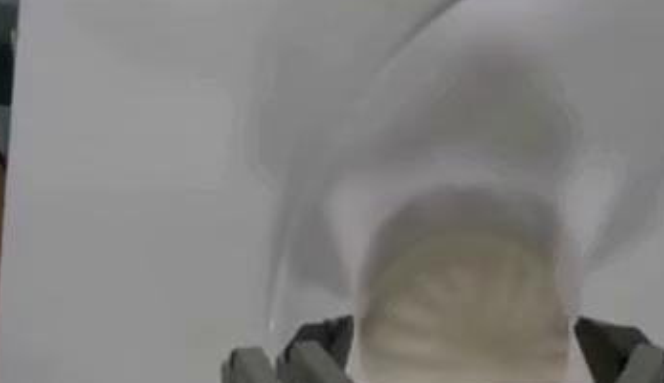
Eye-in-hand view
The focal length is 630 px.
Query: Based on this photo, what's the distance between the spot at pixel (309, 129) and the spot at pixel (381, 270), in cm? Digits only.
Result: 6.7
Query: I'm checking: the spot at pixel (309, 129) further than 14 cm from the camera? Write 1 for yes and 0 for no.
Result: 1
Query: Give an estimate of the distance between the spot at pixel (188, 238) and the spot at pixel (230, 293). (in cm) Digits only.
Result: 2.9
